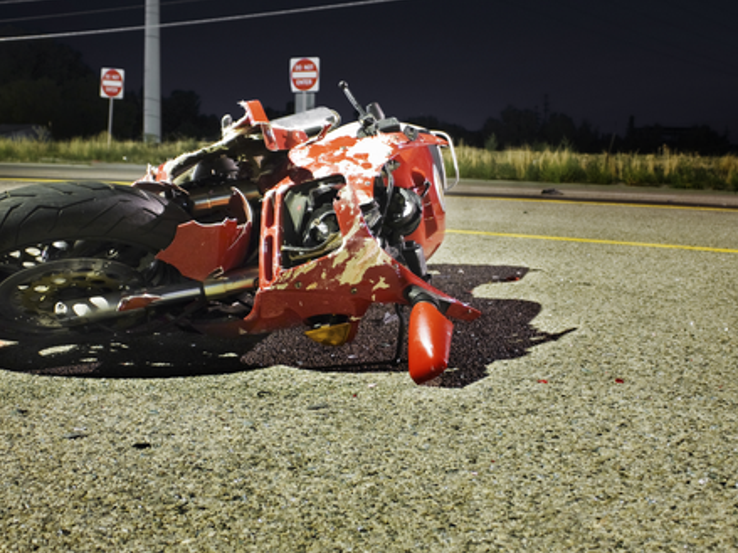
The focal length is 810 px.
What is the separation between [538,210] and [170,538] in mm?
8673

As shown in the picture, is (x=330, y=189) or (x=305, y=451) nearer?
(x=305, y=451)

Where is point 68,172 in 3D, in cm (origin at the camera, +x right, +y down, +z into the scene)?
(-657, -228, 1778)

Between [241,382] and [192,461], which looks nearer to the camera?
[192,461]

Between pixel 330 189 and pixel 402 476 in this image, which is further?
pixel 330 189

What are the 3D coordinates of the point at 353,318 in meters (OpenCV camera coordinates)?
(-0.06, 0.16, 3.14)

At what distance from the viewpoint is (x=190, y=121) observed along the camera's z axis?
64247mm

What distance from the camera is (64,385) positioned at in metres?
2.90

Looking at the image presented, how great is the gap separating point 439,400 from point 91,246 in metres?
1.36

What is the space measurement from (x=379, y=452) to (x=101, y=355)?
1.45 m

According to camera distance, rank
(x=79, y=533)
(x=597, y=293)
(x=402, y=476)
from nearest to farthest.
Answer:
(x=79, y=533), (x=402, y=476), (x=597, y=293)

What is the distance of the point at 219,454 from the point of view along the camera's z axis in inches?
90.6

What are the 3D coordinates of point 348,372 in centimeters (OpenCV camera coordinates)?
(-8, 37, 314)

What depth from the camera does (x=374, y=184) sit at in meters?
3.15

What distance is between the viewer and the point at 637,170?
17.6m

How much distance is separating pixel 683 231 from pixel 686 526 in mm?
6703

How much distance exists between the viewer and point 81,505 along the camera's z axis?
1984 mm

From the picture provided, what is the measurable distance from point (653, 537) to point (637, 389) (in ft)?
3.92

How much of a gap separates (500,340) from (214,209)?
4.61 feet

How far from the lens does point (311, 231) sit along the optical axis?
306cm

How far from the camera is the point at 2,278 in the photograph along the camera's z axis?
301 cm

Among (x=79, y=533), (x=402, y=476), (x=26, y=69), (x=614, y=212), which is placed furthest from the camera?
(x=26, y=69)

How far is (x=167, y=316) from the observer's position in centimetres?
303
